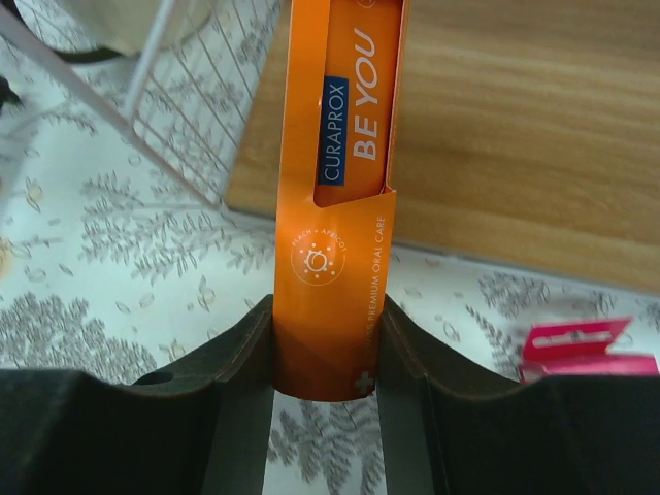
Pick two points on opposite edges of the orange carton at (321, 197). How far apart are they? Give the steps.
Physical span ≈ 3.4 cm
Opposite edges: (278, 195), (395, 203)
Span in the image = √((395 − 278)² + (203 − 195)²) = 117 px
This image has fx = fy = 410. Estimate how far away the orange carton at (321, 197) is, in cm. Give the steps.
Depth = focal length × physical span / span in the image = 410 × 3.4 / 117 = 11.9 cm
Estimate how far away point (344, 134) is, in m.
0.120
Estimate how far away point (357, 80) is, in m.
0.120
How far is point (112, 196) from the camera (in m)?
0.204
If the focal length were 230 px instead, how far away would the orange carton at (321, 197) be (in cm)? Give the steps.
Depth = focal length × physical span / span in the image = 230 × 3.4 / 117 = 6.7 cm
